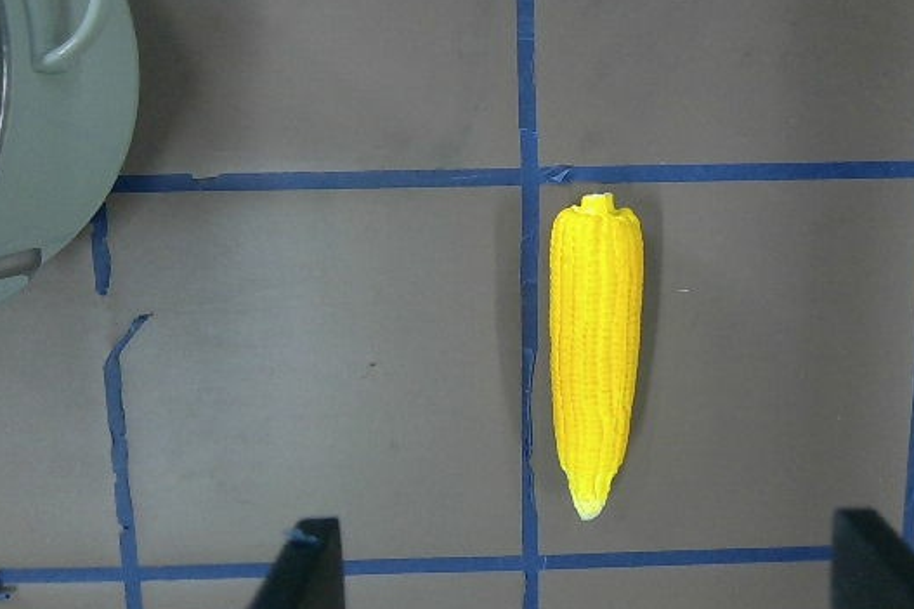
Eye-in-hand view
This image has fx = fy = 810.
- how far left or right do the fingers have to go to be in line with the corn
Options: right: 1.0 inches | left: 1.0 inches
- right: 1.0 inches
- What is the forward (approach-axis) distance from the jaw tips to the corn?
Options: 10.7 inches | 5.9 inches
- 10.7 inches
